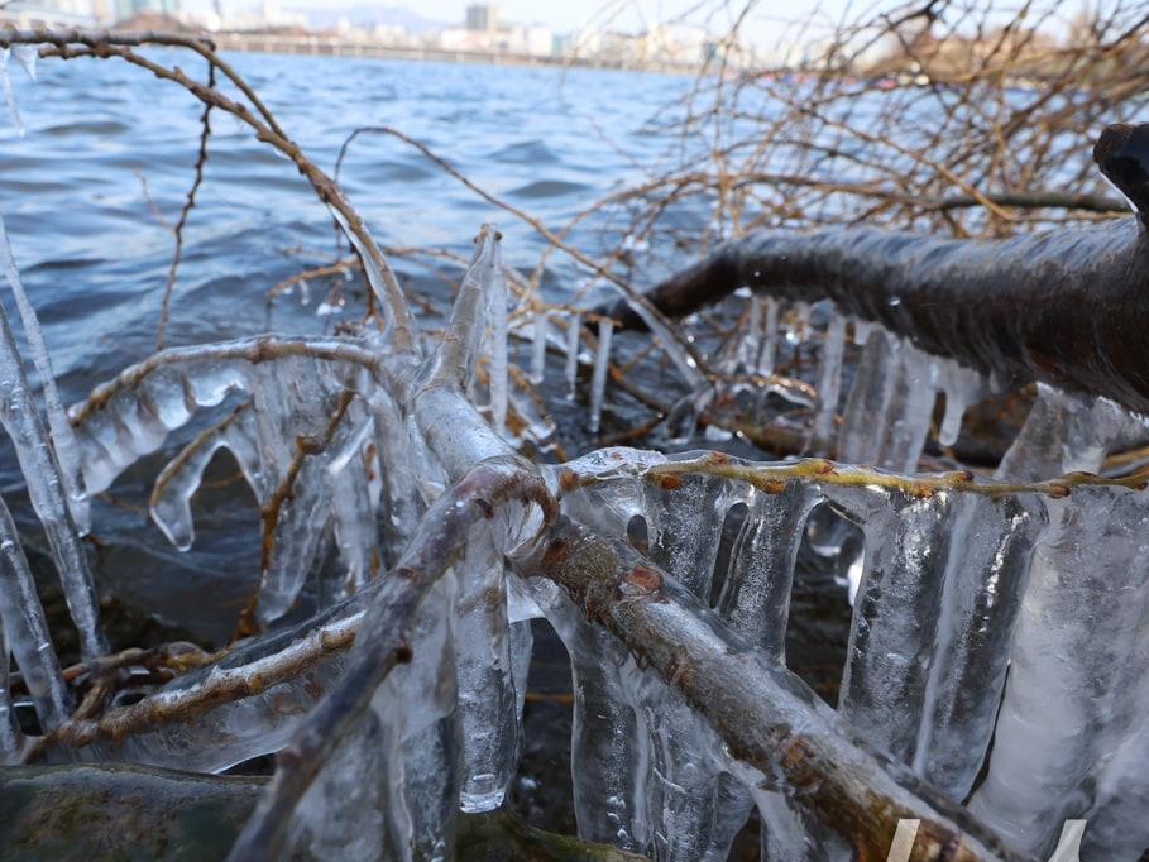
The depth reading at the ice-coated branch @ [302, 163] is 59.0 centimetres.
